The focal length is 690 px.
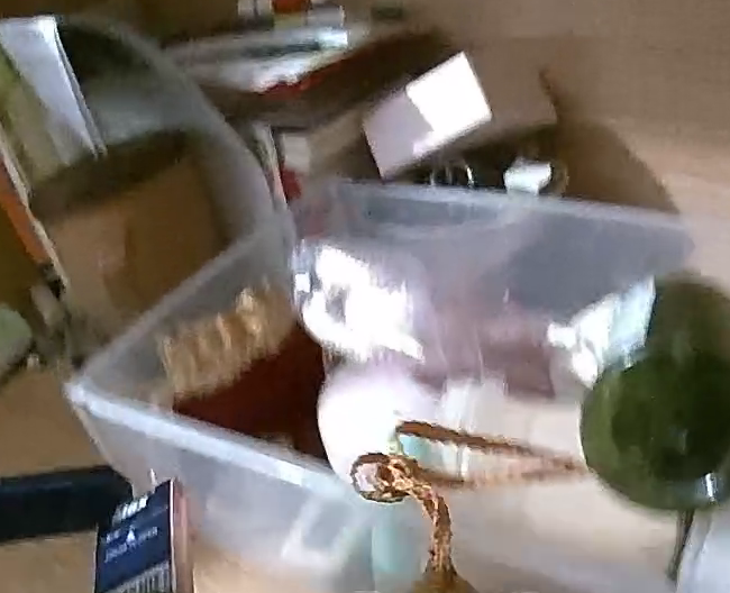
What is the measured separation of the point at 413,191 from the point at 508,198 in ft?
0.153

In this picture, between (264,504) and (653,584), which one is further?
(264,504)

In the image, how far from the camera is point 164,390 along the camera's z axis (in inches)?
9.97

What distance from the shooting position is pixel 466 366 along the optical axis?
204 mm

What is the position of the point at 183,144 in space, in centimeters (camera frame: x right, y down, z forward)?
(-9.6, -8.3, 35.5)

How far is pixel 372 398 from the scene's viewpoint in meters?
0.239

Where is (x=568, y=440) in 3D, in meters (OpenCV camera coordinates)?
(0.053, 0.037, 0.171)

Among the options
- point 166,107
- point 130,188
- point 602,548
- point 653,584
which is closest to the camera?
point 653,584

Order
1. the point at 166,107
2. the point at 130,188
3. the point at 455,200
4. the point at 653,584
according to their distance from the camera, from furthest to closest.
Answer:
1. the point at 166,107
2. the point at 130,188
3. the point at 455,200
4. the point at 653,584

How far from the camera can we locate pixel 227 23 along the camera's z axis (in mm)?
462

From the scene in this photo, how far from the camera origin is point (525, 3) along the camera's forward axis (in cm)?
34.3

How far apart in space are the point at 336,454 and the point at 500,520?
0.093 m

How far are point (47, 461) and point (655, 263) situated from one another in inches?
12.20

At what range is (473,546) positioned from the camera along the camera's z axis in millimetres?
140

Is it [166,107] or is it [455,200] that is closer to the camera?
[455,200]

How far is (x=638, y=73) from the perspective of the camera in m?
0.326

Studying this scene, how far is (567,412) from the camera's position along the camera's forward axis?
18.1 centimetres

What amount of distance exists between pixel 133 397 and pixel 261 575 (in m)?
0.082

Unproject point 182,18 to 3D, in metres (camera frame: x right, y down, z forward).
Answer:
(-0.139, -0.215, 0.486)

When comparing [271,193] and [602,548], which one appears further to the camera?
[271,193]

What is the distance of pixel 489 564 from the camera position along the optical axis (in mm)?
138

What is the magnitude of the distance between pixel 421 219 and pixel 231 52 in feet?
0.487

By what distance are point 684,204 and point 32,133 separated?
372mm
